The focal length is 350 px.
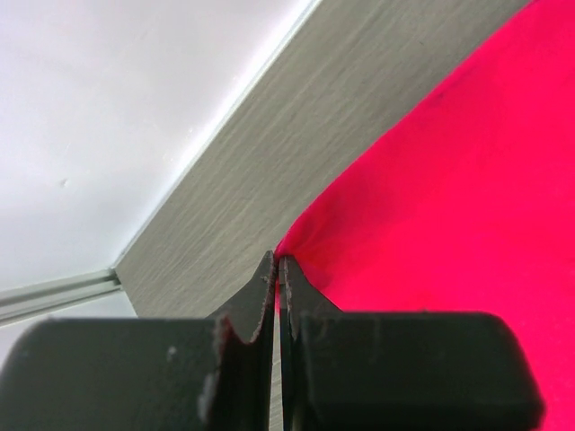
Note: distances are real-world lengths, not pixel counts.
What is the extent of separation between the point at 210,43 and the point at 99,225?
0.802ft

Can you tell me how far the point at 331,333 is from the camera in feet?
0.12

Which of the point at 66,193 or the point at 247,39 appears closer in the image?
the point at 247,39

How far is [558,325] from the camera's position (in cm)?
20.0

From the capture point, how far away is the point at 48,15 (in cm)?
19.5

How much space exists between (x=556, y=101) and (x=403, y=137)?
8.3 cm

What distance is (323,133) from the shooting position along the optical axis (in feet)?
0.95

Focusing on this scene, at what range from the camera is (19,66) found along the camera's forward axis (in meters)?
0.21

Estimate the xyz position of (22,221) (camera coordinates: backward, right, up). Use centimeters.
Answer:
(-31.7, -24.2, -0.4)

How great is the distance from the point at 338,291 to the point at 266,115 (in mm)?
173

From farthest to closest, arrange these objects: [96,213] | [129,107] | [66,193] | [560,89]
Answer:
[96,213] → [66,193] → [129,107] → [560,89]

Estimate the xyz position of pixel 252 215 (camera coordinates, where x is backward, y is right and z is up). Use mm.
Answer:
(-339, -34, 1)

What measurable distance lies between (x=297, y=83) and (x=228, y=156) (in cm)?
10.0

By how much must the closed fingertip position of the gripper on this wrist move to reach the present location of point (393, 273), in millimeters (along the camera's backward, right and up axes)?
(-87, 73, -19)

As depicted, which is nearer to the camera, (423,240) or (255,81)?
(423,240)

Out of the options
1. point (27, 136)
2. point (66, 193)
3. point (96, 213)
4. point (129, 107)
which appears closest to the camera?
point (27, 136)

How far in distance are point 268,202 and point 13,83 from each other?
0.20m

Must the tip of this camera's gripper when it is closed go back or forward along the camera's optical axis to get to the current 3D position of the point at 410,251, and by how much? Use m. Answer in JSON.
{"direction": "forward", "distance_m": 0.083}

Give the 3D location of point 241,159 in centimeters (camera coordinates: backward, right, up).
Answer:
(-34.1, -4.6, 5.6)

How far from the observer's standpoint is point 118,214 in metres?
0.40

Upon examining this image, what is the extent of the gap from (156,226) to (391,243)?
29.3 cm

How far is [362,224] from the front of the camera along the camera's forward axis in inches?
9.19

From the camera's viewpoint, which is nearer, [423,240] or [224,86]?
[423,240]

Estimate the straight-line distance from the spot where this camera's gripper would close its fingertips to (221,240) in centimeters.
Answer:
22.4

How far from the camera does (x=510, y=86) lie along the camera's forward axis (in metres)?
0.20

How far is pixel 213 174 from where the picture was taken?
363 mm

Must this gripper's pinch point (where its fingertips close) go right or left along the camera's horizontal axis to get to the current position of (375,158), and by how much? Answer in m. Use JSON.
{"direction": "right", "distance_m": 0.060}
